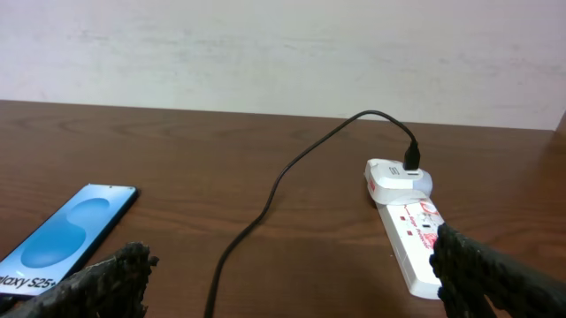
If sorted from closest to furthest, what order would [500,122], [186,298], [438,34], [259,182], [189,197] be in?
[186,298], [189,197], [259,182], [438,34], [500,122]

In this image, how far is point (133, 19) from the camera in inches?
21.27

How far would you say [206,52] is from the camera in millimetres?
561

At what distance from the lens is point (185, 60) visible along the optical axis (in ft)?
1.872

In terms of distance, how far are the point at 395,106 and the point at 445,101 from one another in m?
0.098

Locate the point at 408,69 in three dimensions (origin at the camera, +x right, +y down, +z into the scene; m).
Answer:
(0.246, -0.171, 0.550)

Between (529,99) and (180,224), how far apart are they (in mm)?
681

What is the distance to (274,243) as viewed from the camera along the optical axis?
1.016 feet

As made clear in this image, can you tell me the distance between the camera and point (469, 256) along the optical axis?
76 millimetres

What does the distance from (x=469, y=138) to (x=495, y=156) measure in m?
0.071

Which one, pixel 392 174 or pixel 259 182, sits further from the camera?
pixel 259 182

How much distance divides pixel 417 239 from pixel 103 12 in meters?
0.644

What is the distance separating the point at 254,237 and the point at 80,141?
362mm

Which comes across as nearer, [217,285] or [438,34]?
[217,285]

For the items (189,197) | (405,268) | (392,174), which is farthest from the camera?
(189,197)

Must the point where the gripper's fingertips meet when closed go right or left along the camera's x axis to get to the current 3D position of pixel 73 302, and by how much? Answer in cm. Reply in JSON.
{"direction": "left", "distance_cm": 4.6}

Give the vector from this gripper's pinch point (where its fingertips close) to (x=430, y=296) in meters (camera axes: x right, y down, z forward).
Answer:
(0.135, 0.090, 0.160)

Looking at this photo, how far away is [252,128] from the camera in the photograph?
54.5cm

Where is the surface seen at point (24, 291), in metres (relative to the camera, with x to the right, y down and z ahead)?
(-0.219, 0.115, 0.243)

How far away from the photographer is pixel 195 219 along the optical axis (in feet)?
1.098

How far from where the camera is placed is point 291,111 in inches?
23.98

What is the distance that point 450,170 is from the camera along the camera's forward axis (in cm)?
44.9

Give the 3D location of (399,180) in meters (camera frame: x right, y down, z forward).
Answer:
(0.134, 0.026, 0.323)

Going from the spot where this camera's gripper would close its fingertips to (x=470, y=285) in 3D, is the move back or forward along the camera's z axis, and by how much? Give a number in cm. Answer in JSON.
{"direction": "back", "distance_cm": 1.8}

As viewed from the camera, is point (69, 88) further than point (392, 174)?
Yes

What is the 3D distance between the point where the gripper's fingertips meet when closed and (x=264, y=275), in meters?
0.198

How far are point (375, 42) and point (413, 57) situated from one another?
0.260ft
